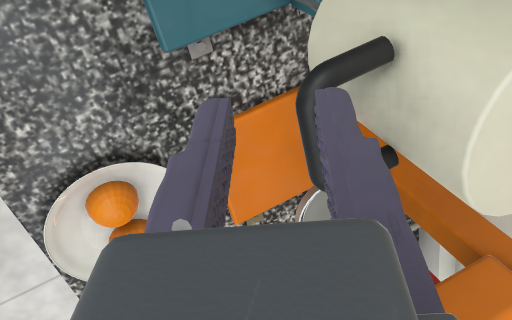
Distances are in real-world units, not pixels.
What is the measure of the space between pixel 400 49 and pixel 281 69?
0.441 meters

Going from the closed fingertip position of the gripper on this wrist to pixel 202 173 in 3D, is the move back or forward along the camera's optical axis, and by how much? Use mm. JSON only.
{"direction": "back", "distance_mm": 44}

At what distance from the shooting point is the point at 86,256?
647mm

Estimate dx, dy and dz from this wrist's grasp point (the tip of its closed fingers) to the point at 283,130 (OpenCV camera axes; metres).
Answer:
(0.032, -0.026, 0.503)

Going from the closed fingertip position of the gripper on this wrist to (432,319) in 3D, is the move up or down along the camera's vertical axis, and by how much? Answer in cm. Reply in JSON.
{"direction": "down", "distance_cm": 4.1}

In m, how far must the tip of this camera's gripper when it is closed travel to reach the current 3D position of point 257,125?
0.481

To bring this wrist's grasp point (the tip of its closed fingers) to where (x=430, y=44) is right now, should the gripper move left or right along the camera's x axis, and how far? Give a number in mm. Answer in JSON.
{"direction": "right", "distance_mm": 64}

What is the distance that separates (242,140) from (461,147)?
18.99 inches

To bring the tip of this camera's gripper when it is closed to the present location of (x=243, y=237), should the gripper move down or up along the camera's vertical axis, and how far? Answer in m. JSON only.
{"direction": "down", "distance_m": 0.024}

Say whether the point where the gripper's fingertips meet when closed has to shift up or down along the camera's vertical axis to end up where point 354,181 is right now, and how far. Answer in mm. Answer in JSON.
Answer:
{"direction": "down", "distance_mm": 21}

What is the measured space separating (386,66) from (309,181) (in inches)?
21.35

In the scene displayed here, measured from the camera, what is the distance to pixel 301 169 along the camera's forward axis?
0.725 meters

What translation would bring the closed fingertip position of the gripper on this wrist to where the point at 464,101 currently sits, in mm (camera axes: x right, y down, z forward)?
(70, -6, 7)

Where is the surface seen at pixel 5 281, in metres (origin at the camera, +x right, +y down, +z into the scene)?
(-0.860, 0.417, 1.639)

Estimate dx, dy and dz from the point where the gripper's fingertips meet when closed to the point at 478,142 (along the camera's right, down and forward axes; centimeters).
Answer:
(7.5, 0.9, 0.6)

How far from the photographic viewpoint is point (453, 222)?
51.0 cm

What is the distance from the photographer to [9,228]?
1.543 metres

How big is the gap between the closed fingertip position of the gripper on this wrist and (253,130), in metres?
0.482

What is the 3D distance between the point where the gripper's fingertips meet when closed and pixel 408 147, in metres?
0.076

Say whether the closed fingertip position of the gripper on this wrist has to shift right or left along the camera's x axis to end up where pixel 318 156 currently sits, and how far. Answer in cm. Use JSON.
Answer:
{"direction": "right", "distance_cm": 2.1}
